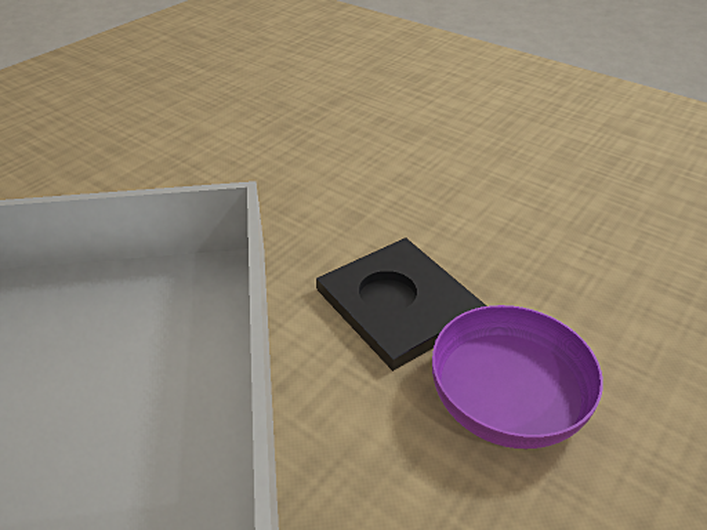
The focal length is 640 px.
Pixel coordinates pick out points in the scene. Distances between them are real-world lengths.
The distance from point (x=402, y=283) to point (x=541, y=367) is 10.0 cm.
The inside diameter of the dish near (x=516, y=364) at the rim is 8.3 cm.
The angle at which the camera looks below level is 42°.
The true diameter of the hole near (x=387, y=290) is 3.5 cm.
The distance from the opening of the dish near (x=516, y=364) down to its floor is 1.8 cm.
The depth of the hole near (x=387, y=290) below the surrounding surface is 0.7 cm.
